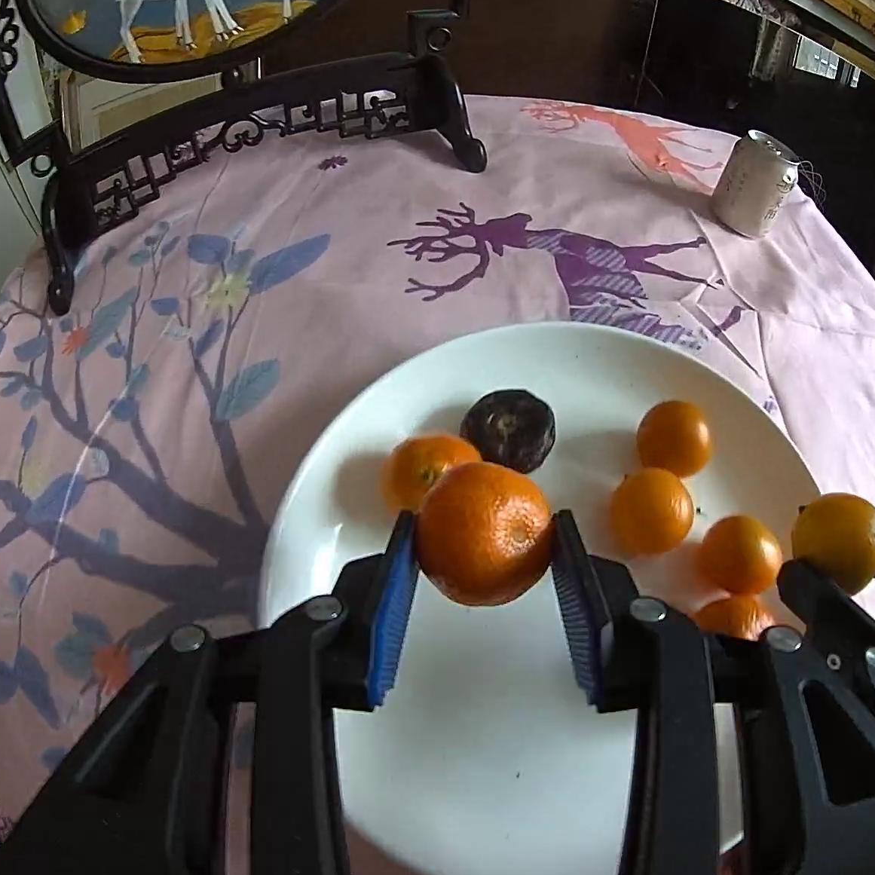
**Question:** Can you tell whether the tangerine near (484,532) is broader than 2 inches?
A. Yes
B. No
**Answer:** B

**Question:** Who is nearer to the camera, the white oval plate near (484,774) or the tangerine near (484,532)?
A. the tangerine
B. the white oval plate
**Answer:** A

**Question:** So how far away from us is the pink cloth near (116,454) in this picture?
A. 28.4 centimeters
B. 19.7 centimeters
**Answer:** B

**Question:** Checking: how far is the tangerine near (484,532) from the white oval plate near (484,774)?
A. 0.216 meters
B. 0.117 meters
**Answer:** B

